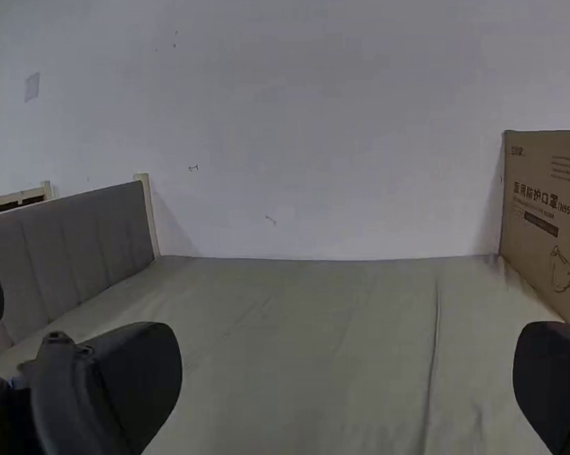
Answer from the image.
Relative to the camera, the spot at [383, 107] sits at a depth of 968 millimetres.
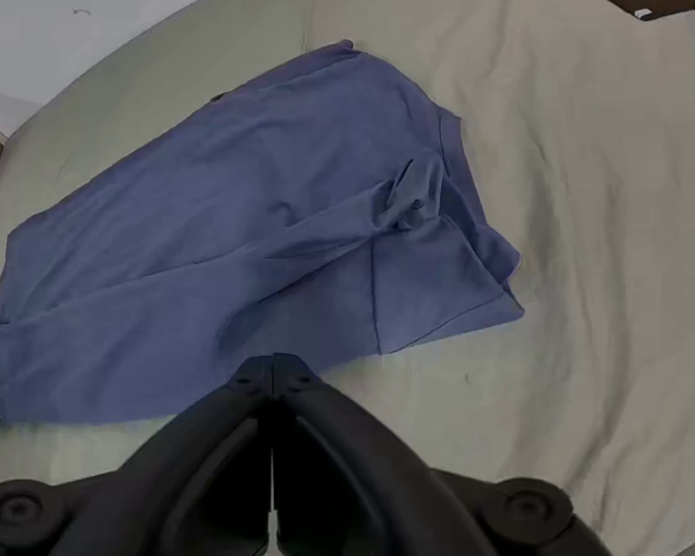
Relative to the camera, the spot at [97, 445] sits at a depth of 259 millimetres.
